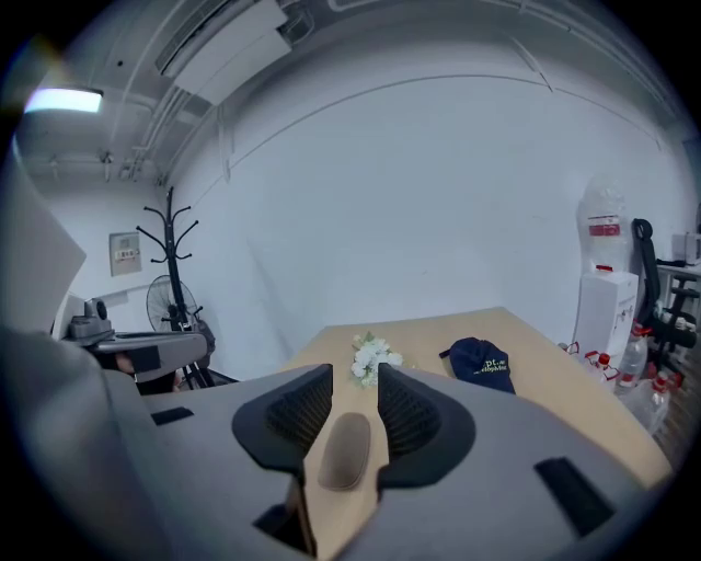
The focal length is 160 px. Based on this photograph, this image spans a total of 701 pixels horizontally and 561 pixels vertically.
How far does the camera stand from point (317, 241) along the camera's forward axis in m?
1.032

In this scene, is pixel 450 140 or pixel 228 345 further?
pixel 228 345

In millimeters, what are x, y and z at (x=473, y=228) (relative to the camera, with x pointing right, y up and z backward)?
(642, 276, -746)

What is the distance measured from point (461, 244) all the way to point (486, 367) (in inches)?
26.23

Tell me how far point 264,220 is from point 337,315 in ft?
2.940

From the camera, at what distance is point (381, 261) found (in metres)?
0.926

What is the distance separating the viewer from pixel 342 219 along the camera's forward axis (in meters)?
0.959

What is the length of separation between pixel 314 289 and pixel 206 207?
1609mm

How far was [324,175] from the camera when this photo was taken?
94.8 centimetres

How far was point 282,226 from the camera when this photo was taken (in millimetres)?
1100

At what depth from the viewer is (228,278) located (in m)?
1.386

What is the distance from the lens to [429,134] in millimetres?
718

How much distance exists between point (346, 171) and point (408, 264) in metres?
0.668

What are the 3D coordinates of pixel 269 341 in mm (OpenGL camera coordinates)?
(-729, -538, -1332)

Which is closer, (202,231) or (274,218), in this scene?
(274,218)

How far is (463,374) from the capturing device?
0.362m

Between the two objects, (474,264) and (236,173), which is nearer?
(474,264)
